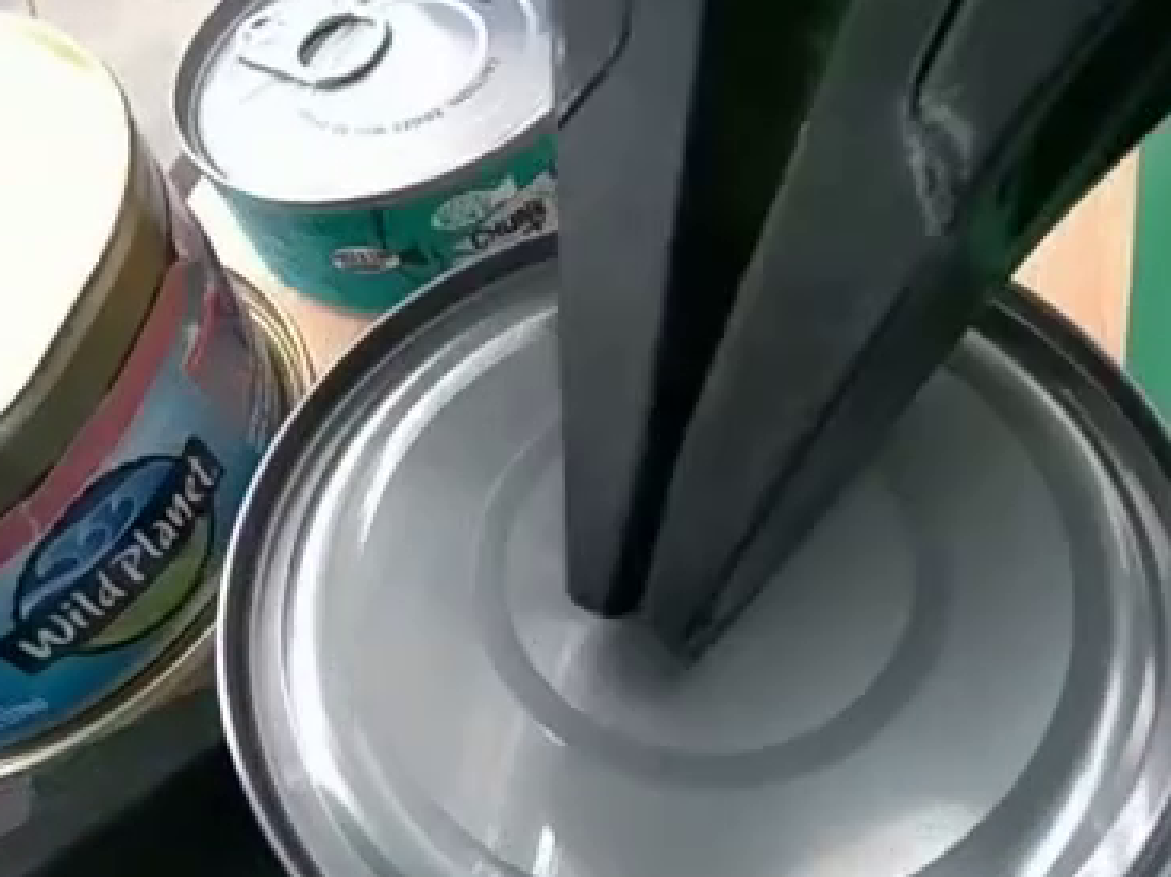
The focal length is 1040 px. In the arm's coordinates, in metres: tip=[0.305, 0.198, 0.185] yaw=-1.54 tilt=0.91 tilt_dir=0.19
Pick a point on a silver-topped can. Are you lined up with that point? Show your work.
Silver-topped can: pixel (703, 725)
Going straight down, the gripper lands at: (713, 694)
Offset right in the picture ~ 0.002 m
Offset up in the picture ~ -0.014 m
Picture right, in the arm's axes = (cos(yaw), sin(yaw)) = (cos(-1.54), sin(-1.54)) = (0.031, -1.000)
Picture up, in the arm's axes = (-sin(yaw), cos(yaw)) = (1.000, 0.031)
Move = offset right * picture right + offset up * picture up = 0.002 * (0.031, -1.000) + (-0.014) * (1.000, 0.031) = (-0.014, -0.002) m
Target = tip + move = (0.305, 0.198) + (-0.014, -0.002) = (0.291, 0.196) m
Length of the move = sqrt((-0.014)**2 + (-0.002)**2) = 0.014 m
Lined up (within 0.02 m)? 0.014 < 0.02, so yes
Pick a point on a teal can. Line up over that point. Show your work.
Teal can: pixel (371, 122)
Going straight down, the gripper lands at: (713, 694)
Offset right in the picture ~ -0.057 m
Offset up in the picture ~ 0.117 m
Picture right, in the arm's axes = (cos(yaw), sin(yaw)) = (cos(-1.54), sin(-1.54)) = (0.031, -1.000)
Picture up, in the arm's axes = (-sin(yaw), cos(yaw)) = (1.000, 0.031)
Move = offset right * picture right + offset up * picture up = -0.057 * (0.031, -1.000) + 0.117 * (1.000, 0.031) = (0.115, 0.061) m
Target = tip + move = (0.305, 0.198) + (0.115, 0.061) = (0.420, 0.259) m
Length of the move = sqrt(0.115**2 + 0.061**2) = 0.130 m
Lined up already (within 0.02 m)? 0.130 >= 0.02, so no
